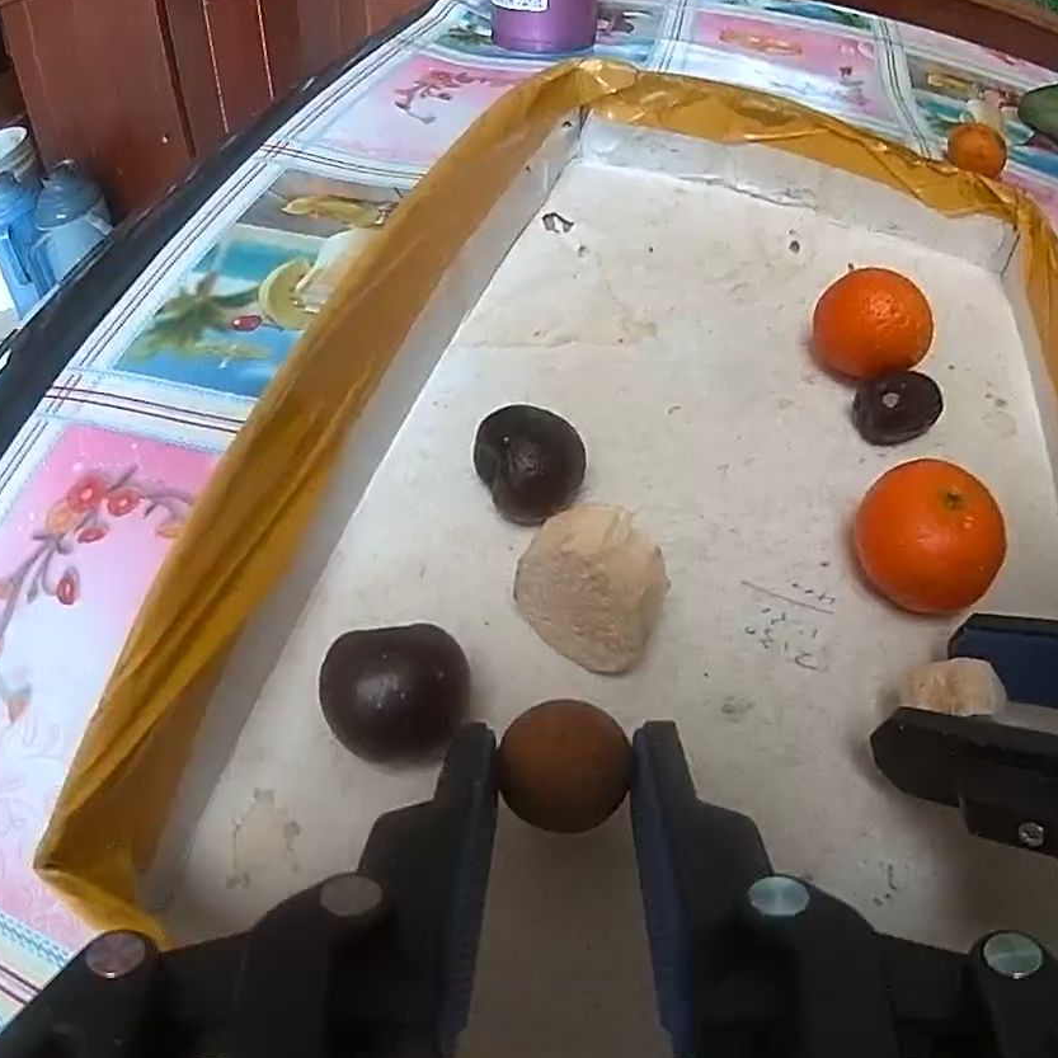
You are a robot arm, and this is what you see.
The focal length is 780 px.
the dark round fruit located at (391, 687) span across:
0.026m
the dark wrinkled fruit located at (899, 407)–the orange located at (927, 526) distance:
0.053m
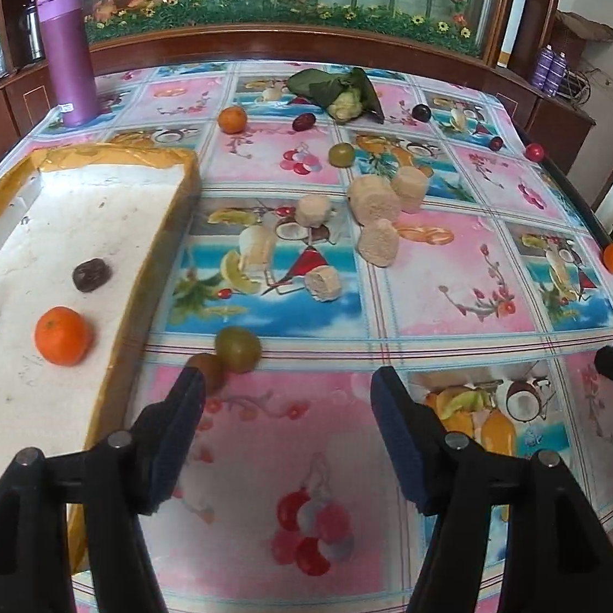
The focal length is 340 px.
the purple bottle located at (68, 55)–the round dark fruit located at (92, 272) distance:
0.349m
